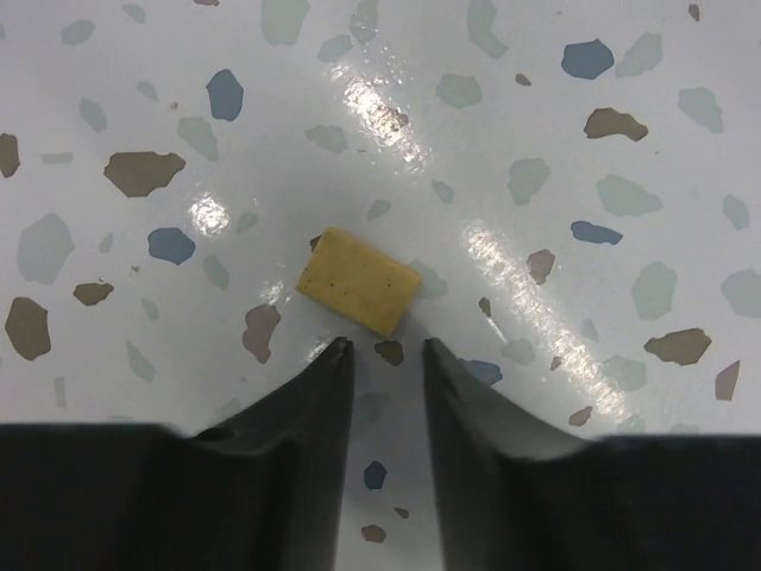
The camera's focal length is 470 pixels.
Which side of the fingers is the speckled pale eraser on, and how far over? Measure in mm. left by 11 mm
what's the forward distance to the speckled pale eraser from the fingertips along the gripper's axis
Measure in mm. ~12 mm
